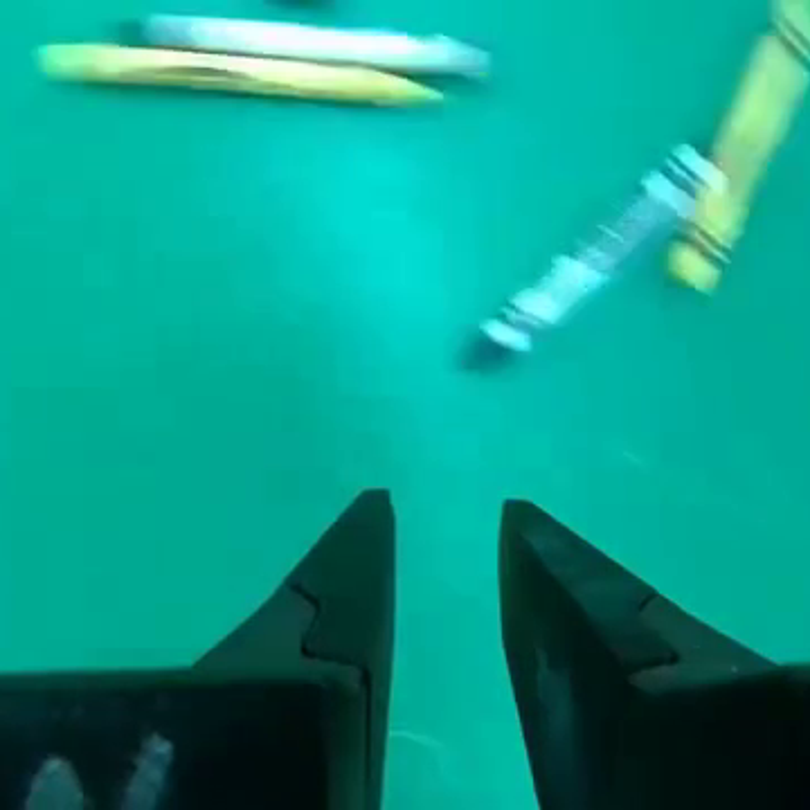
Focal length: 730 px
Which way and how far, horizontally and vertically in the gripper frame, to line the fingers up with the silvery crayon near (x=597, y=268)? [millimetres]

46 mm to the right, 23 mm up

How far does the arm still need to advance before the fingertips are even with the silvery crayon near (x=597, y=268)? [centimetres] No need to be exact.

9 cm

